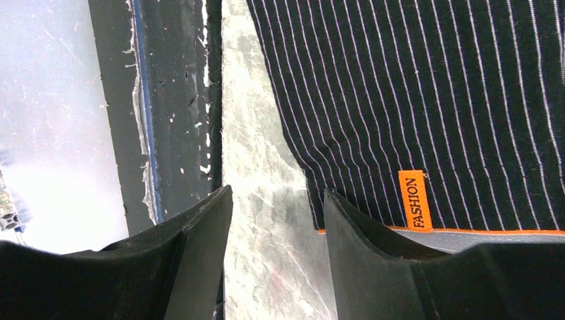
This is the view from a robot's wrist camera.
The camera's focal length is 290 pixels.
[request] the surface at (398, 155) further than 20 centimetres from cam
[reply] no
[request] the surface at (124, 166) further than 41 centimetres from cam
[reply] no
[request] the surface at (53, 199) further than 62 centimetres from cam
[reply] no
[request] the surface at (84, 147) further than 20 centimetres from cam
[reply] yes
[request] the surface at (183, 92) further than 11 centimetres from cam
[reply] yes
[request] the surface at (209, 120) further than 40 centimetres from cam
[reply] no
